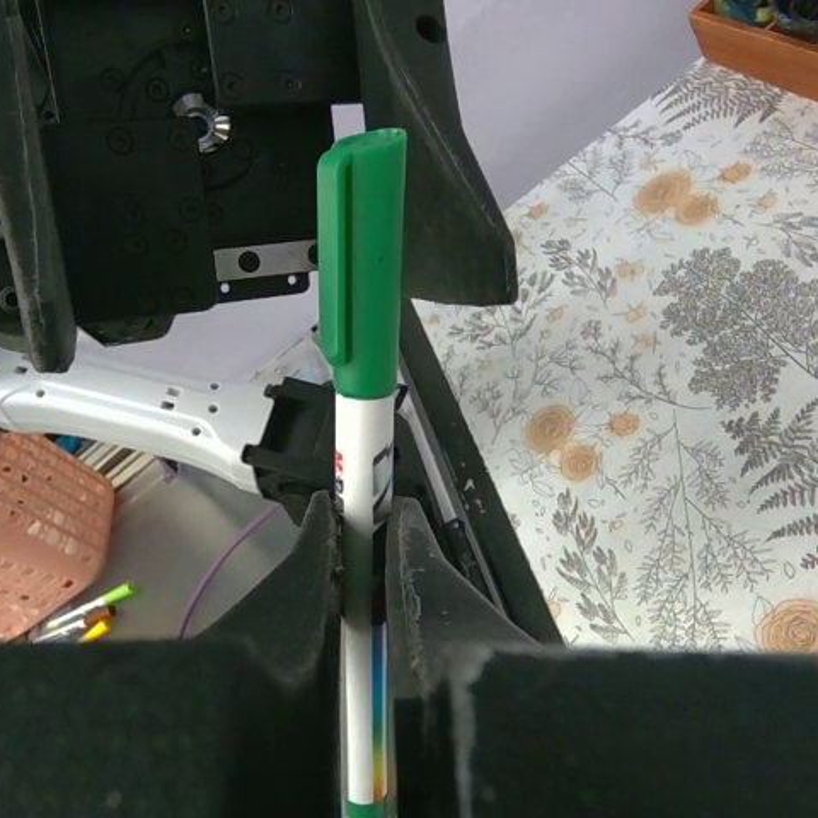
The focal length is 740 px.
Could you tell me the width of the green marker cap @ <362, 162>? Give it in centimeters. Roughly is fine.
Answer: 1
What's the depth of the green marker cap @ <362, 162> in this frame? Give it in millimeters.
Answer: 98
